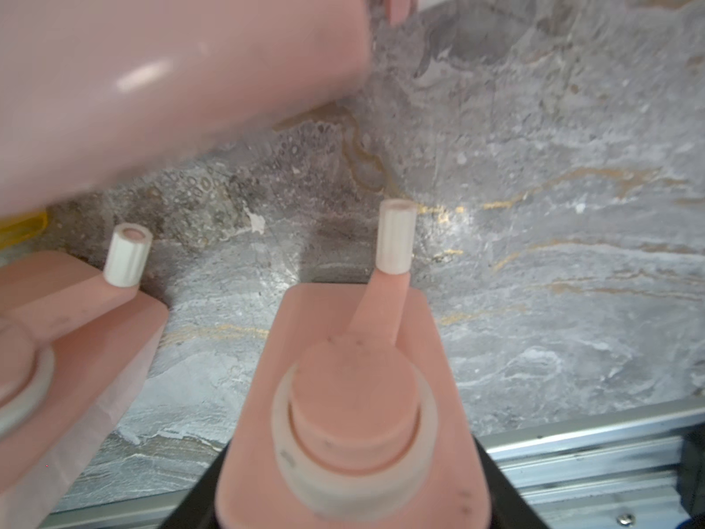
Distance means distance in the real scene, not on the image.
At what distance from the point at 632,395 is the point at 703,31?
14.1cm

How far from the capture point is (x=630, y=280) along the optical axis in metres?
0.12

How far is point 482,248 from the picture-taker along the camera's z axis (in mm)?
115

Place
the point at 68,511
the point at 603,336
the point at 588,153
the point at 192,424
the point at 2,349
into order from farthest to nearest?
1. the point at 68,511
2. the point at 192,424
3. the point at 603,336
4. the point at 588,153
5. the point at 2,349

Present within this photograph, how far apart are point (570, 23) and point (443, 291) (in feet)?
0.29

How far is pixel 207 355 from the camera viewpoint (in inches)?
5.75

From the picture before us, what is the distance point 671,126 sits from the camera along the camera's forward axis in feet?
0.31

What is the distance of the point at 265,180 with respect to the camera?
0.11 metres

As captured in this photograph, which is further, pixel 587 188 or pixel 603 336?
pixel 603 336

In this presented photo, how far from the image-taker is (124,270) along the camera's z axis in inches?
4.36

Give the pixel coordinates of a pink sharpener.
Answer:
(350, 389)

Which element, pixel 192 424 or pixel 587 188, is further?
pixel 192 424

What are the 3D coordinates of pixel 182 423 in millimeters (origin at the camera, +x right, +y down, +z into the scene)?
(-97, 84, 170)

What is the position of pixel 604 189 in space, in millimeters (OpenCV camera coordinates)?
(89, -25, 104)

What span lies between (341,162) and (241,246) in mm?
52

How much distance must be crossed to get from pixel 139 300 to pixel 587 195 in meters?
0.18

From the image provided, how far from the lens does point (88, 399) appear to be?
93mm

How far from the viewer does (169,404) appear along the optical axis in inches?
6.43
